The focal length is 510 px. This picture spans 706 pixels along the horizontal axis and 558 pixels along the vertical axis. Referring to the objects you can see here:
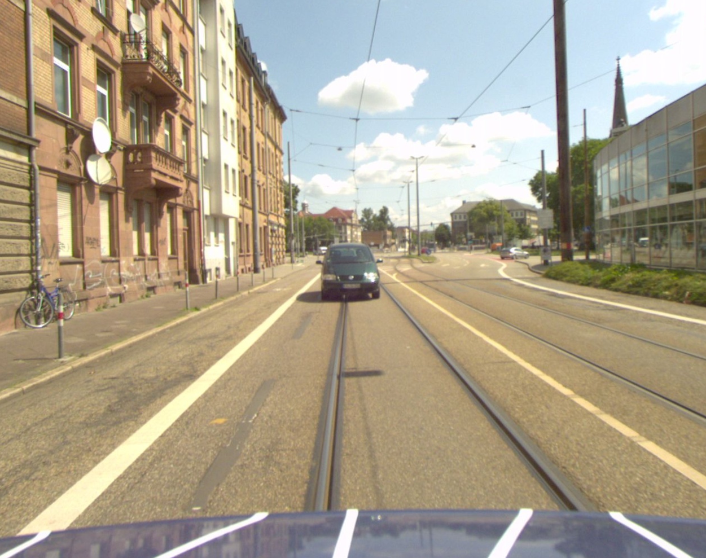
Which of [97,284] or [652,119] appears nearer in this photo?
[97,284]

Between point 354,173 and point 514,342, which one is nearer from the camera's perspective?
point 514,342

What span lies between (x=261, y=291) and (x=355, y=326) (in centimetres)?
1170

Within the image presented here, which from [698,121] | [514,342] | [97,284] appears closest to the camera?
[514,342]

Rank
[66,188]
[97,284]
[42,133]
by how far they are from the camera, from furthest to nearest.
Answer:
[97,284]
[66,188]
[42,133]

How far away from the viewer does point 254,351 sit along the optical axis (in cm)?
886

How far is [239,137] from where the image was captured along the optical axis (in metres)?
29.2

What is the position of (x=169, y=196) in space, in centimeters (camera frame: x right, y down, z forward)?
(-672, -305, 1860)

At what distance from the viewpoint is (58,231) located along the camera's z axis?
497 inches

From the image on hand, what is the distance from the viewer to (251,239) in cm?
3560

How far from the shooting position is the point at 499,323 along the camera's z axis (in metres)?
10.4

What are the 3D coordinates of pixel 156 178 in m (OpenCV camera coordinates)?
(-6.24, -3.22, 16.11)

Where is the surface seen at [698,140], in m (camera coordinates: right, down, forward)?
(13.29, -5.32, 19.48)

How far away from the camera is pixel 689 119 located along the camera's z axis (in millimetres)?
19937

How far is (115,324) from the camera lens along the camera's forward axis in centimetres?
1195

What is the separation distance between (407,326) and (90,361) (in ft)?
19.0

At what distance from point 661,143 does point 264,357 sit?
2374 cm

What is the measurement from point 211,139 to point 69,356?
62.1 feet

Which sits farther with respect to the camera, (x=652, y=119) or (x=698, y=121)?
(x=652, y=119)

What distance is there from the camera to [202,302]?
16.7m

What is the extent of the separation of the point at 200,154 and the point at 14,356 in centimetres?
1685

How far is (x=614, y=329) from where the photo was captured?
30.6ft

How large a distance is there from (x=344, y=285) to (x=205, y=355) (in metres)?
6.55
